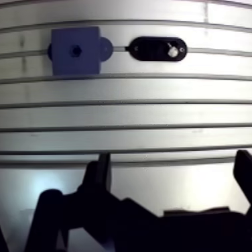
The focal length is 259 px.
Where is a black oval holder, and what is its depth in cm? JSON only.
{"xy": [158, 49], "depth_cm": 44.3}
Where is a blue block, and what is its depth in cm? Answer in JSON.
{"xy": [75, 51], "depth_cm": 38.9}
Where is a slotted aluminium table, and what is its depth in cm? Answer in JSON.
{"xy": [148, 114], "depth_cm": 49.4}
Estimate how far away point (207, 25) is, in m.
0.449
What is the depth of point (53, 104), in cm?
48.0
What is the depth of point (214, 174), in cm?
53.8
